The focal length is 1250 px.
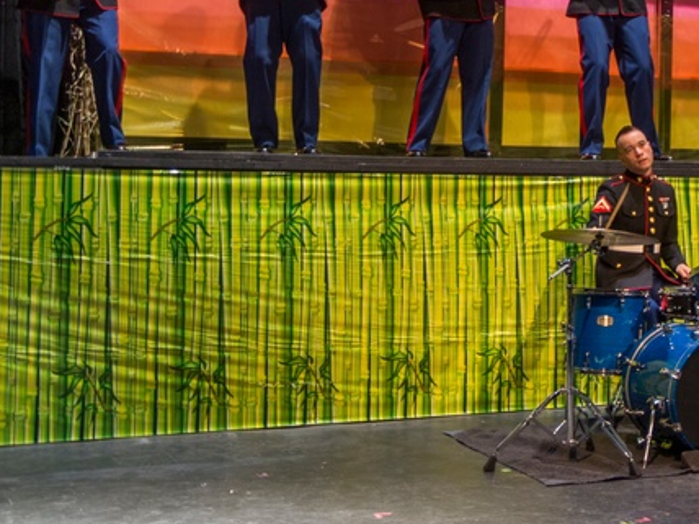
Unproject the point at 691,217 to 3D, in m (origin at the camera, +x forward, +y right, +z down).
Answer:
(6.69, 1.87, -0.24)

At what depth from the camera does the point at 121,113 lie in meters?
7.41

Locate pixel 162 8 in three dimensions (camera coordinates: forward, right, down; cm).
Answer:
(781, -116, -157)

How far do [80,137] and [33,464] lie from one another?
2.47 metres

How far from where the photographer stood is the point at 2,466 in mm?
5291

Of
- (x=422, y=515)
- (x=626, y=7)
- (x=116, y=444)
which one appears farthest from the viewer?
(x=626, y=7)

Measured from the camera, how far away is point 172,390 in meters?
5.95

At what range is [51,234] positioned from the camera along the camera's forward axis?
573cm

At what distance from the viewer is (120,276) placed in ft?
19.2

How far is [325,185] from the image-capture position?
20.1ft

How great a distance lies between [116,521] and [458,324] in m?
2.49

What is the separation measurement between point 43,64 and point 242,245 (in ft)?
4.72

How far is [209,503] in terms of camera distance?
4.58 meters

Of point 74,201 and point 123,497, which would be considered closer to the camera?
point 123,497

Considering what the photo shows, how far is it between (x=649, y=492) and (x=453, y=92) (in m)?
4.52

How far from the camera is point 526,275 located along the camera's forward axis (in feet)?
21.3

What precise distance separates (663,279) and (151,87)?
3621 millimetres

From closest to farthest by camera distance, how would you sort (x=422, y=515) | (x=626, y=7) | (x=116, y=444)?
(x=422, y=515) < (x=116, y=444) < (x=626, y=7)

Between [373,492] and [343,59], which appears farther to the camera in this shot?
[343,59]

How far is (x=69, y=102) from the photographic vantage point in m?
7.29

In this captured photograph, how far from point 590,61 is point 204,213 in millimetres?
2698

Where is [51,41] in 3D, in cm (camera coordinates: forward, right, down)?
(642, -150, -112)

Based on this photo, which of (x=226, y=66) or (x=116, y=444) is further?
(x=226, y=66)
